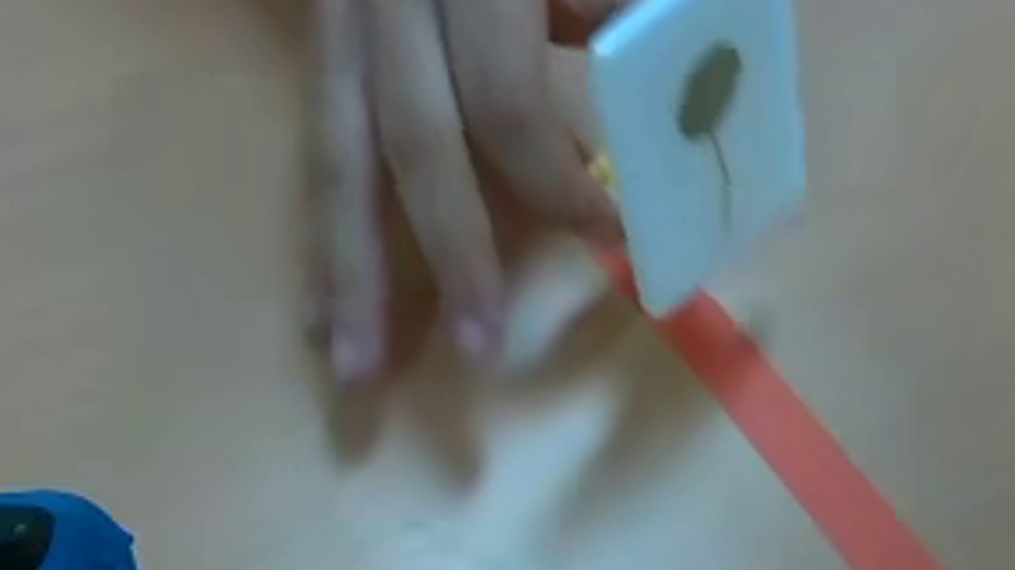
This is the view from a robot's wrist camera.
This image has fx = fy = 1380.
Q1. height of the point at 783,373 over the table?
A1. 0 centimetres

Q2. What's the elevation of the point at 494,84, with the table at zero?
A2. 6 centimetres

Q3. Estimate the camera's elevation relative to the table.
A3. 28 centimetres

